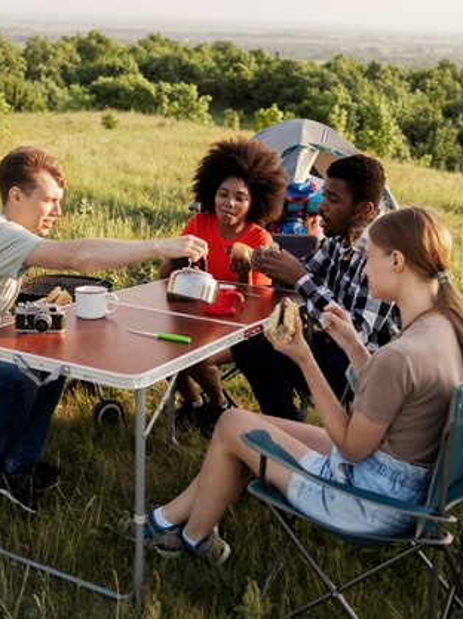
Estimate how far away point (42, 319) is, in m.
2.977
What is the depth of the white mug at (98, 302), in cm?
323.0
